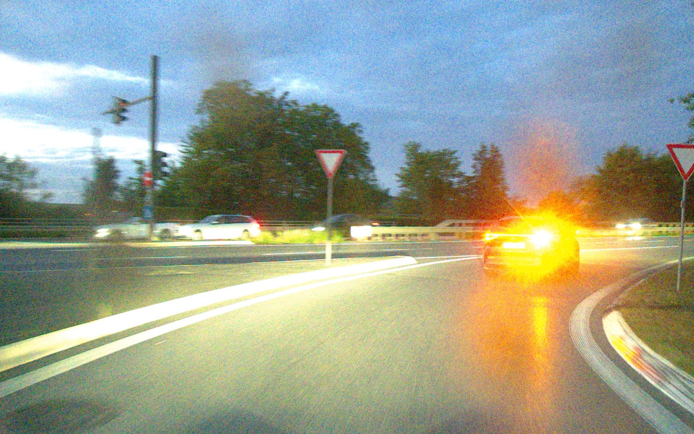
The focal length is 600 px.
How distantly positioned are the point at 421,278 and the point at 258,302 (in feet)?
19.4

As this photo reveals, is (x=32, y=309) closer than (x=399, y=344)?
No

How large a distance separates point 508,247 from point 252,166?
124 ft

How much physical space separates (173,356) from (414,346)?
2.82 m

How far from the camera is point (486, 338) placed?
26.0ft

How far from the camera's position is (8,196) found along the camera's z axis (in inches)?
1787

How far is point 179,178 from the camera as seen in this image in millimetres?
48111

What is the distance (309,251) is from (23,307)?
1540 cm

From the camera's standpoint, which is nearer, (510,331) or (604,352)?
(604,352)

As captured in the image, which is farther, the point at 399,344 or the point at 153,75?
the point at 153,75

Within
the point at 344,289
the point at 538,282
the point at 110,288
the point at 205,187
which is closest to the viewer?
the point at 110,288

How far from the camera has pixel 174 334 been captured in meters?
7.47

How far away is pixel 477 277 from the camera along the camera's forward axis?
1577 centimetres

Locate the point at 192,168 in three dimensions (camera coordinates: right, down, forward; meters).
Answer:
(-12.26, -3.67, 47.53)

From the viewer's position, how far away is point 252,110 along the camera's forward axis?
51.7m

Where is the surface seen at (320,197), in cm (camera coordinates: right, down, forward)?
(-260, -179, 5910)

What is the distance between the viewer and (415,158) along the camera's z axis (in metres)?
77.5

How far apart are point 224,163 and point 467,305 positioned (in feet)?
140

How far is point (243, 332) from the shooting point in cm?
787

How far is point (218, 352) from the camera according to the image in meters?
6.63

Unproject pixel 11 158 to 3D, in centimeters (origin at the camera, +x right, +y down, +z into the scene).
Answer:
(-2680, -446, 4777)

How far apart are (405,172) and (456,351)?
70.7m

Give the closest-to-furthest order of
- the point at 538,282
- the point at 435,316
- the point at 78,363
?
1. the point at 78,363
2. the point at 435,316
3. the point at 538,282
